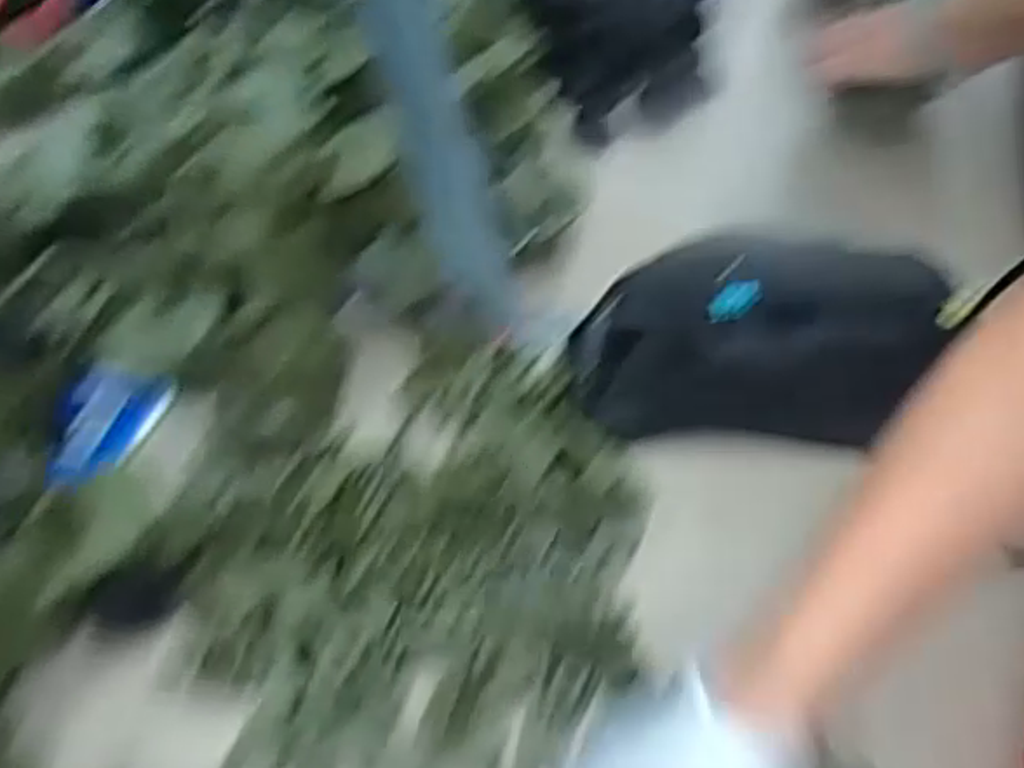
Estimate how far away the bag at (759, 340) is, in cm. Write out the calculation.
Edges: (574, 330), (945, 347)
Physical size ≈ 23.3 cm
Size in pixels = √((945 − 574)² + (347 − 330)²) = 371 px
Focal length ≈ 990 px
Distance from the camera = focal length × physical size ÷ size in pixels = 990 × 23.3 ÷ 371 = 62.2 cm
